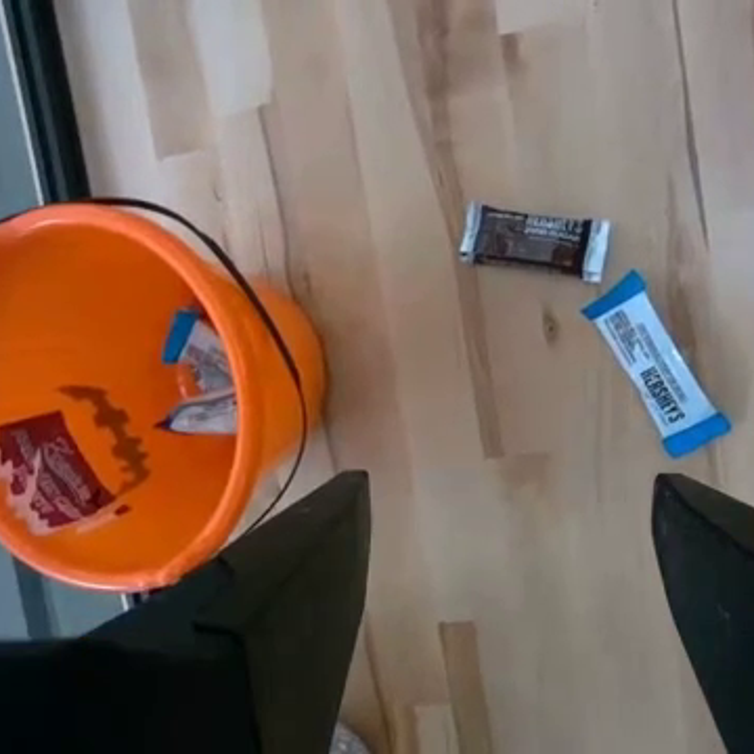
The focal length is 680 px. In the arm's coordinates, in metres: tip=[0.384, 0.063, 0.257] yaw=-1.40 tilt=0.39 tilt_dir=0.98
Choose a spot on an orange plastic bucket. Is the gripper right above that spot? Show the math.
Orange plastic bucket: at (107, 499)
Where the gripper would land: (615, 382)
Gap right in the image ≈ -0.250 m
Gap up in the image ≈ -0.059 m
Image right, in the arm's axes = (cos(yaw), sin(yaw)) = (cos(-1.40), sin(-1.40)) = (0.170, -0.985)
Image up, in the arm's axes = (-sin(yaw), cos(yaw)) = (0.985, 0.170)
Move = gap right * image right + gap up * image up = -0.250 * (0.170, -0.985) + (-0.059) * (0.985, 0.170) = (-0.101, 0.236) m
Goal = tip + move = (0.384, 0.063) + (-0.101, 0.236) = (0.283, 0.299) m
Distance to move = sqrt((-0.101)^2 + 0.236^2) = 0.257 m
Lined up (within 0.02 m)? 0.257 >= 0.02, so no
